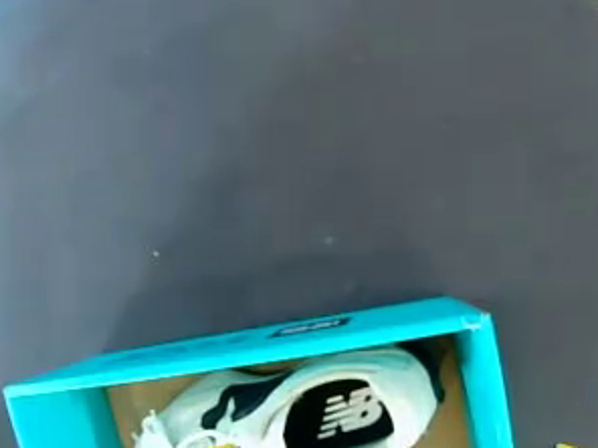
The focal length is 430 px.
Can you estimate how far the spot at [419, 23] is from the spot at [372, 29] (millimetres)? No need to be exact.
roughly 45 mm

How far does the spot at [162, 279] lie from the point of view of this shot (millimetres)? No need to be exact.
roughly 401 mm

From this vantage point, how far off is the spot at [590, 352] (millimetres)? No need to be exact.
roughly 304 mm

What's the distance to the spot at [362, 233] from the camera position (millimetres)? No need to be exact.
roughly 363 mm

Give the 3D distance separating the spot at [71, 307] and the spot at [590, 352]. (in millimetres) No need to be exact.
roughly 533 mm

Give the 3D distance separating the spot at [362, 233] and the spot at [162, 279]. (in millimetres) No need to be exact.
roughly 197 mm

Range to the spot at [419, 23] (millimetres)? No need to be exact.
roughly 376 mm

